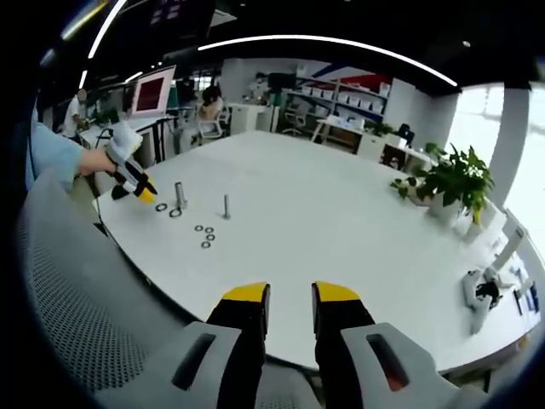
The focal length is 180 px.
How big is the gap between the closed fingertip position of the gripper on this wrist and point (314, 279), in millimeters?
198

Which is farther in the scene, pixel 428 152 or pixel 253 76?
pixel 253 76

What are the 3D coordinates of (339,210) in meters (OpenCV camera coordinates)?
(0.156, 0.018, 0.510)

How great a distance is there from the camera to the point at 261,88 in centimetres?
450.5

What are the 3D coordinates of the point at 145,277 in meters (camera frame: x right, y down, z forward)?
(-0.255, 0.133, 0.232)

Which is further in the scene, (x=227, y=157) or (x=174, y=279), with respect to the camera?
(x=227, y=157)

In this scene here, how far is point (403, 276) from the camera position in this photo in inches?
12.60

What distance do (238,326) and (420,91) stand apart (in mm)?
5858

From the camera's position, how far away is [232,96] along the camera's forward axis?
196.64 inches

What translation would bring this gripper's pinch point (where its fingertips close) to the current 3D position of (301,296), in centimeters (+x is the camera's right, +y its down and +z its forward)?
(1.6, 9.9, 14.2)

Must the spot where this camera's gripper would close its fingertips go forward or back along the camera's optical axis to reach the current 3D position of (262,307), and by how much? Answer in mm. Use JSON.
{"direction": "back", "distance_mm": 47}

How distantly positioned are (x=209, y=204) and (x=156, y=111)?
594 mm

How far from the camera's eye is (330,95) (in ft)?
14.409

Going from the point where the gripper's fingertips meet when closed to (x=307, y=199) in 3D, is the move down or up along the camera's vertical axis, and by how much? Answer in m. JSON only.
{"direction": "up", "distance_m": 0.067}

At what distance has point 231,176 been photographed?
1.914 feet

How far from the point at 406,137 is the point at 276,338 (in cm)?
367.8

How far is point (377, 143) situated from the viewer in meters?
2.514

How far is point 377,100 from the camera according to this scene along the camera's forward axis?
390.0cm

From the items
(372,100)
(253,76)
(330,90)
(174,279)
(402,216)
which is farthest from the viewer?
(253,76)

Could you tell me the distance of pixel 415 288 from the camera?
291 mm

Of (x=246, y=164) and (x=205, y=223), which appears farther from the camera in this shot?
(x=246, y=164)

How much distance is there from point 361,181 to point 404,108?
4823 millimetres

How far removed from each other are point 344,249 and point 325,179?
0.358 metres

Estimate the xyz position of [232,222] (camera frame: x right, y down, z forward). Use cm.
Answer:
(-12.2, 4.3, 39.7)

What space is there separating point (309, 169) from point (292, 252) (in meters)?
0.469

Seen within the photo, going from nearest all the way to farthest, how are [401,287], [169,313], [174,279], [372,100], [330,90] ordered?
[169,313] → [174,279] → [401,287] → [372,100] → [330,90]

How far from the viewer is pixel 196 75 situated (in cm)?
463.0
